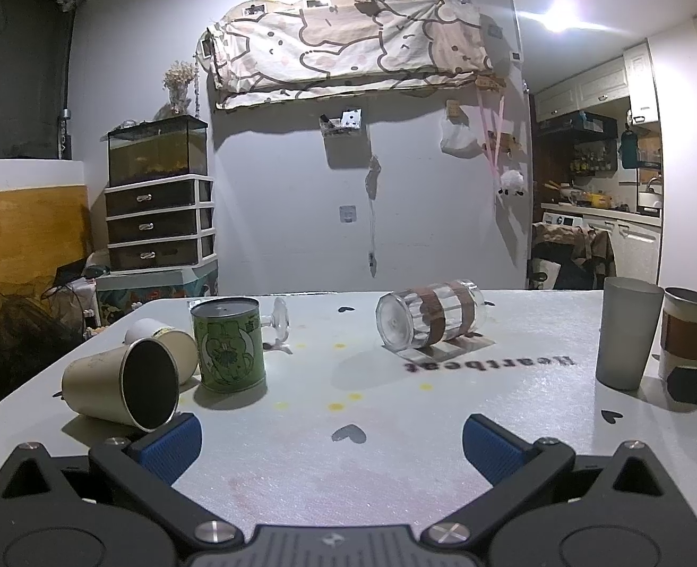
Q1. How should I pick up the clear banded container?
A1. Grip it gently around its middle and lift slowly, since it could roll or break.

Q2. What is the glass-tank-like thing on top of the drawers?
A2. It looks like a fish tank with a dark rim.

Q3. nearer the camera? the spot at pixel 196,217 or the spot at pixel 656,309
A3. the spot at pixel 656,309

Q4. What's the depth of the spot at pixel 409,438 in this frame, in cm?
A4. 29.9cm

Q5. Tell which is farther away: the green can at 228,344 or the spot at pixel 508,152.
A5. the spot at pixel 508,152

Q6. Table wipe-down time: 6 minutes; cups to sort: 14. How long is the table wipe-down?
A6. The table wipe-down takes 6 minutes.

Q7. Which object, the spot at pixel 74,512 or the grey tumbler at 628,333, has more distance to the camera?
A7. the grey tumbler at 628,333

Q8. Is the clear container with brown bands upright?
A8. No, lying on its side.

